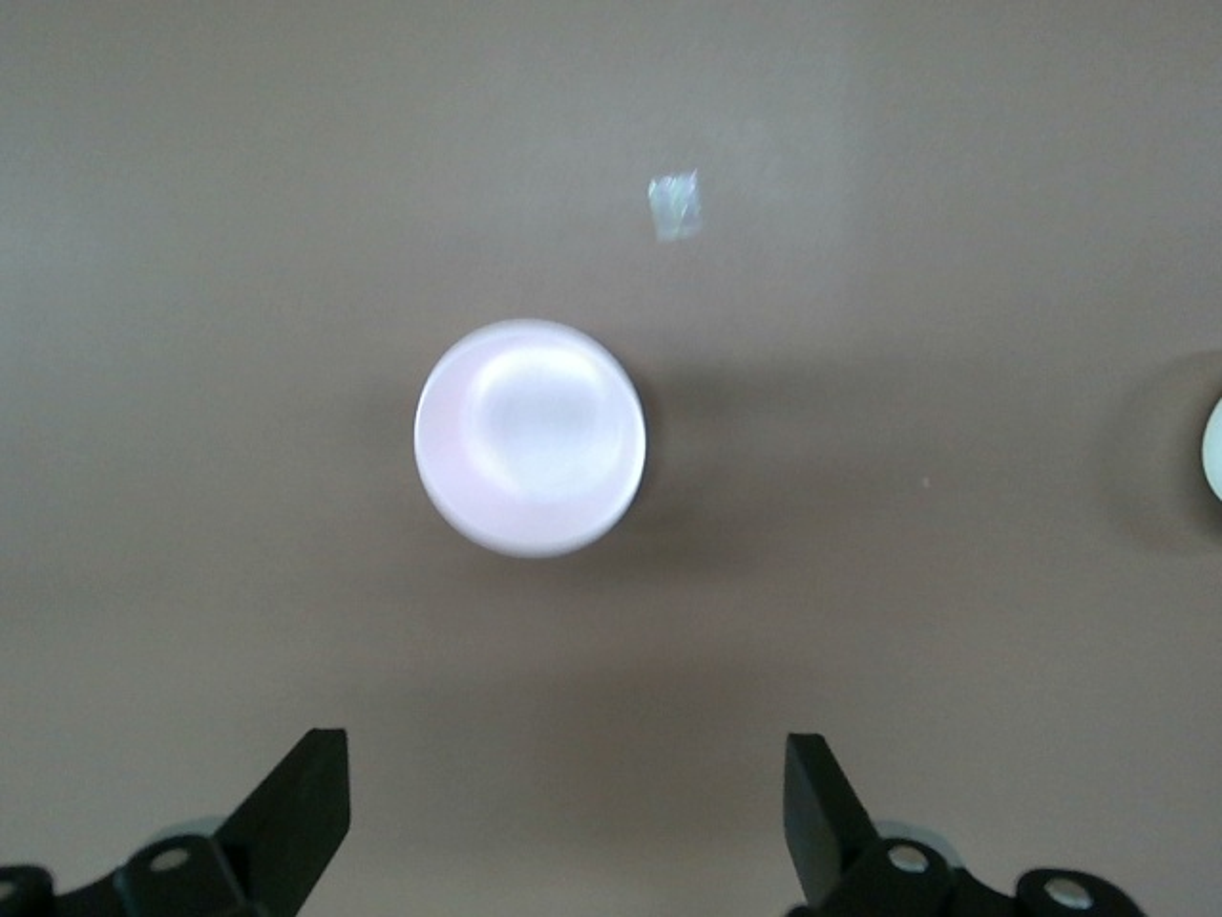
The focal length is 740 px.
Measured across, the white bowl located at (527, 415) comes to 13 centimetres.
